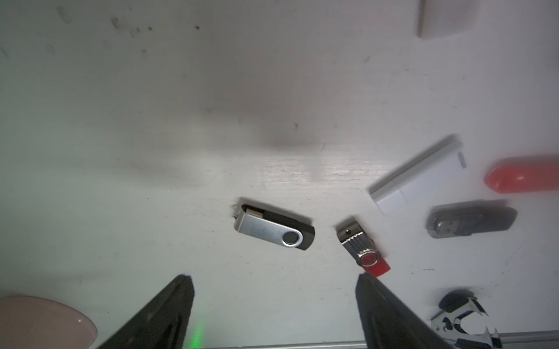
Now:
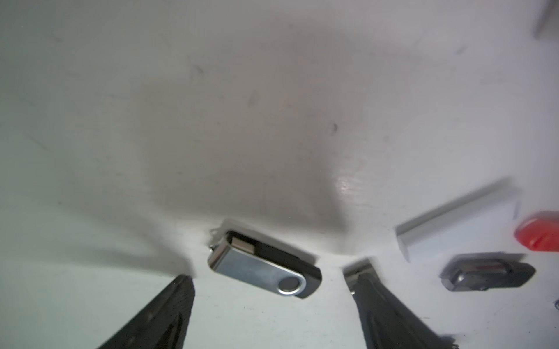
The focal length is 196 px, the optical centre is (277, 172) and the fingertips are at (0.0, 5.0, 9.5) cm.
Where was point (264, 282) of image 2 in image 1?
[272, 237]
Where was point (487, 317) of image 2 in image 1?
[500, 267]
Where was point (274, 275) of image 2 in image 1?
[278, 231]
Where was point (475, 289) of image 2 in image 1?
[458, 235]
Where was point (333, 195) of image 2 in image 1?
[308, 171]
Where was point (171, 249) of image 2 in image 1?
[211, 222]
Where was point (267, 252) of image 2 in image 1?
[271, 217]
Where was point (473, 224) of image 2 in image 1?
[427, 177]
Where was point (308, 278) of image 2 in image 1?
[303, 233]
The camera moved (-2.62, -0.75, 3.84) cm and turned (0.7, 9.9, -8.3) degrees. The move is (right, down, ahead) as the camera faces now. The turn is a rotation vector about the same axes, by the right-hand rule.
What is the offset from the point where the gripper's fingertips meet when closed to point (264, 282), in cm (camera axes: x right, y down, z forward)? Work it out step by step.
Same point in image 1: (272, 237)
Lens distortion: small
Corrected for the turn = (272, 237) rotated by (-0.7, -9.9, 8.3) degrees = (228, 237)
Parallax in y = 237 - 282 = -45 px
Pixels from centre = 237 - 172 = 65 px
Depth = (focal length * move down - pixels from centre * move ahead) / parallax = (196 * (-0.75) - 65 * 3.84) / (-45) = (-147 - 249.6) / (-45) = -396.6 / (-45) = 8.8 cm
Right of the camera ≈ -0.6 cm
Down from the camera ≈ 4.6 cm
From the fingertips = (right, down, depth) - fingertips = (-0.6, 4.6, 8.8) - (0.0, 5.0, 9.5) = (-0.6, -0.4, -0.7) cm
Between the fingers? yes
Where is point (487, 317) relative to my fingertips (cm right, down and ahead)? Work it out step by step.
Same point in image 1: (500, 267)
Lens distortion: small
Corrected for the turn = (500, 267) rotated by (-0.7, -9.9, 8.3) degrees = (423, 280)
Parallax in x = 423 - 487 = -64 px
Pixels from centre = 423 - 277 = 146 px
Depth = (focal length * move right - pixels from centre * move ahead) / parallax = (196 * (-2.62) - 146 * 3.84) / (-64) = (-513.52 - 560.64) / (-64) = -1074.16 / (-64) = 16.8 cm
Right of the camera ≈ 18.1 cm
Down from the camera ≈ 11.7 cm
From the fingertips = (right, down, depth) - fingertips = (18.1, 11.7, 16.8) - (0.0, 5.0, 9.5) = (18.1, 6.7, 7.3) cm
Between the fingers? no
